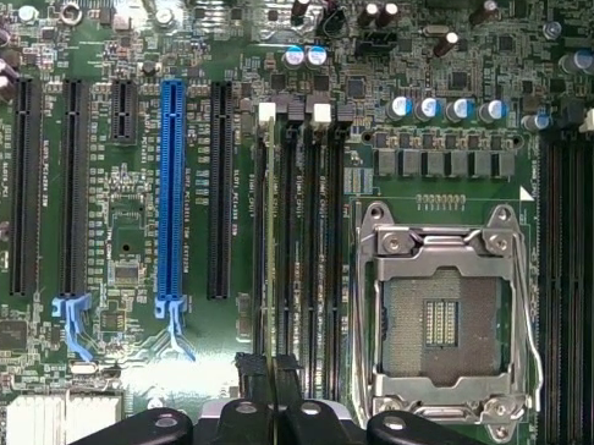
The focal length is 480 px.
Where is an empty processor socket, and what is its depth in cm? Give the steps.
Position in the image: (445, 312)
Edges: (360, 319), (532, 324)
Apparent span = √((532 - 360)² + (324 - 319)²) = 172 px
Physical span ≈ 7.5 cm
Depth = focal length · physical span / apparent span = 480 · 7.5 / 172 = 20.9 cm
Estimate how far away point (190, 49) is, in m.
0.208
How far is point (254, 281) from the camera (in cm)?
20.5
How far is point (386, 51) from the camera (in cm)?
20.9
